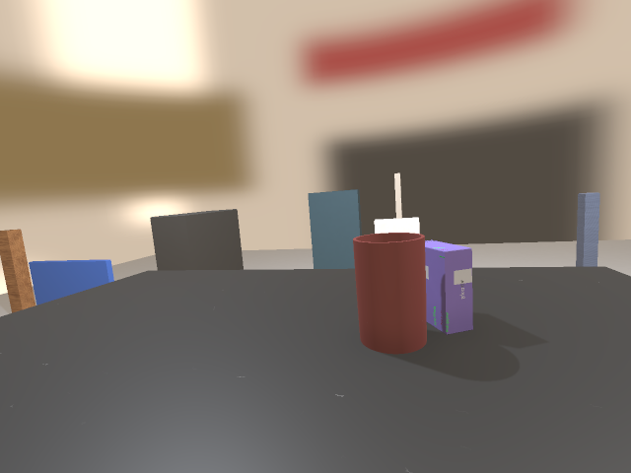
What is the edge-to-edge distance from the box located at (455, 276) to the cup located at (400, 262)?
23 mm
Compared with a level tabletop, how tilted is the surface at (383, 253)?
90°
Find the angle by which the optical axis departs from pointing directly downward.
83°
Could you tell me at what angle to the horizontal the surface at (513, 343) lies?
0°
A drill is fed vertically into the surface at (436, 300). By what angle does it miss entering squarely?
90°
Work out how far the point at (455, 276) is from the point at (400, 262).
97 mm
